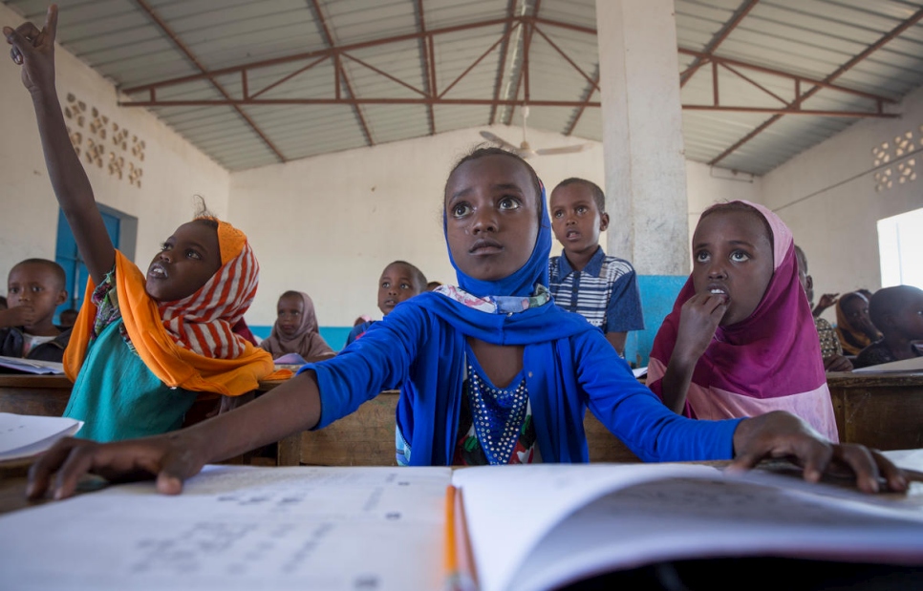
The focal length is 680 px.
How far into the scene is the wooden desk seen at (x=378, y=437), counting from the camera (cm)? 111cm
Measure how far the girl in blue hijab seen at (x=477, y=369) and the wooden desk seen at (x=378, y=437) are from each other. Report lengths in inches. 16in
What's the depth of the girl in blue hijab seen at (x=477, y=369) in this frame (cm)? 76cm
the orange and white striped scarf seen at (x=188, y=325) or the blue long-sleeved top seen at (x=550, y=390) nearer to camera The blue long-sleeved top
